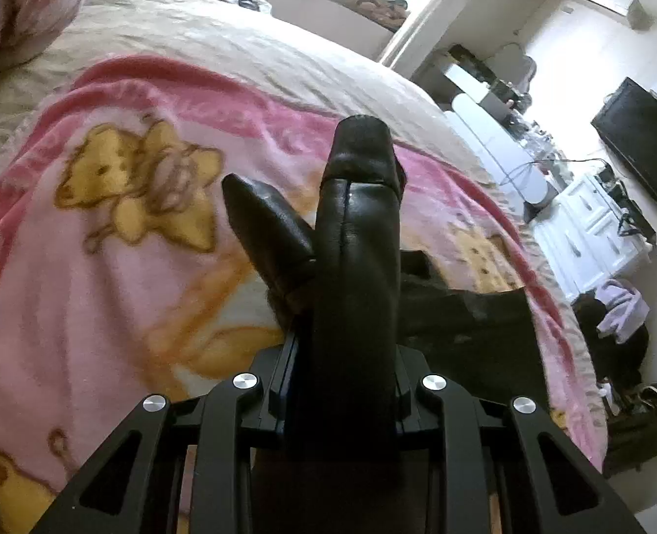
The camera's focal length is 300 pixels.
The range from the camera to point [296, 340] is 4 inches.
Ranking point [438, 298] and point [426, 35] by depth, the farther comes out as point [426, 35].
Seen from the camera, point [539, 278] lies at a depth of 21 inches.
